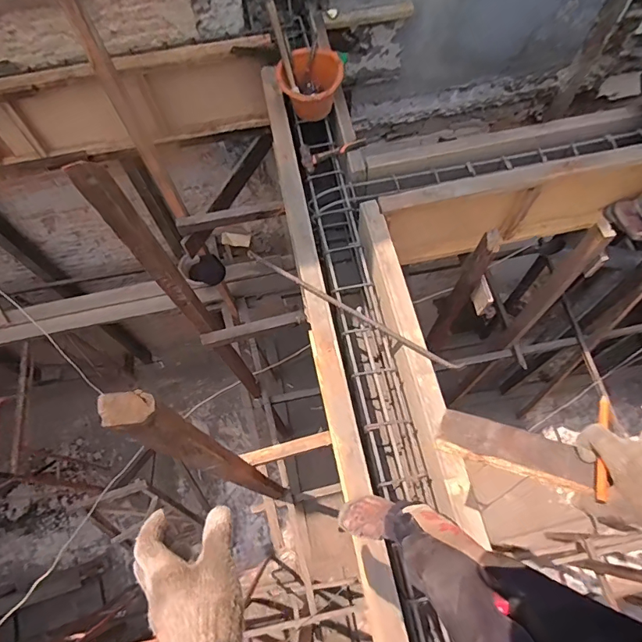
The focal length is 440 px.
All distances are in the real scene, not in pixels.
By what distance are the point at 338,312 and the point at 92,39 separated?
1084mm

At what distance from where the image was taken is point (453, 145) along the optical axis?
5.971ft

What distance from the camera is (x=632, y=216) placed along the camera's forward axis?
186.6cm

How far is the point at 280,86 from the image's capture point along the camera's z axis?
1708 mm

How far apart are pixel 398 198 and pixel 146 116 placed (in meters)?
1.307

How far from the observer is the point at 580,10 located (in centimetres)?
224.0

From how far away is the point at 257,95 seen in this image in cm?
210.2

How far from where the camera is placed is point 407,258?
7.199ft

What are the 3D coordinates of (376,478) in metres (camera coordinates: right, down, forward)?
(0.159, 0.450, 1.232)

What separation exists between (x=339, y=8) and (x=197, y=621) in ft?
7.734

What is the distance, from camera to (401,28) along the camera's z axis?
7.026 feet

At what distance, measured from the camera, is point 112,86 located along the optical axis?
1.473m

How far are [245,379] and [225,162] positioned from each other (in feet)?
4.221

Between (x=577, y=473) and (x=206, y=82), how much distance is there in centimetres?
214.8

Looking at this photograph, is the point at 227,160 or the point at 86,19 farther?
the point at 227,160

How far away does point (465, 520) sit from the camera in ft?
3.843

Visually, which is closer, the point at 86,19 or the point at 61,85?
the point at 86,19

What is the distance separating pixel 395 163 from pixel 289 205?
0.439 meters

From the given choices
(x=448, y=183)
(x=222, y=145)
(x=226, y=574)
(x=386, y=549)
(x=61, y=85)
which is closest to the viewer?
(x=226, y=574)

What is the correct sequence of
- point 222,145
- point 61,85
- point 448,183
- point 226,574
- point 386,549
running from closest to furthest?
point 226,574
point 386,549
point 448,183
point 61,85
point 222,145

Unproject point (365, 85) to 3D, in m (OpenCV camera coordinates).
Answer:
(0.237, -1.242, 2.398)

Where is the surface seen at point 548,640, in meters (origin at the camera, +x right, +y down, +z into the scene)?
(0.254, 0.357, 0.476)

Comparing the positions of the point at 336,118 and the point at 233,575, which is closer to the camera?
the point at 233,575
